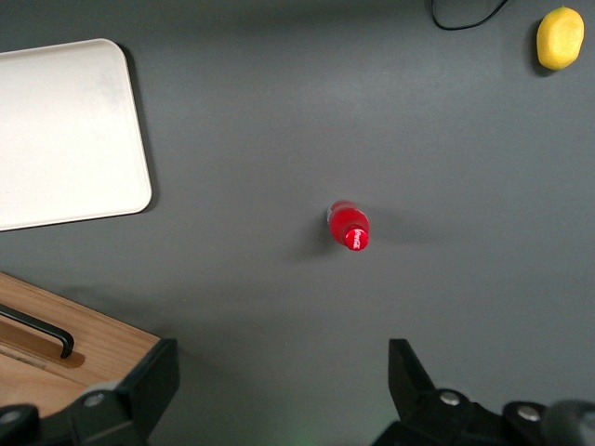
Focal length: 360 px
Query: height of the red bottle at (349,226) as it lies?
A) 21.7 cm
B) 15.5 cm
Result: B)
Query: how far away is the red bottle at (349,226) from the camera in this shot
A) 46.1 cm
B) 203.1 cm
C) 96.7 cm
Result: A)
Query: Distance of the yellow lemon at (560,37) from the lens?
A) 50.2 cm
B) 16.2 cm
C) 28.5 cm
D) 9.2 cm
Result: A)
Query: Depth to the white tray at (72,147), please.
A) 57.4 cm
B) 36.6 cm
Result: A)
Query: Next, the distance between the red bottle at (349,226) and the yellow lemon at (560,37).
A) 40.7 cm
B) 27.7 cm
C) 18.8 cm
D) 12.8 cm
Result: A)
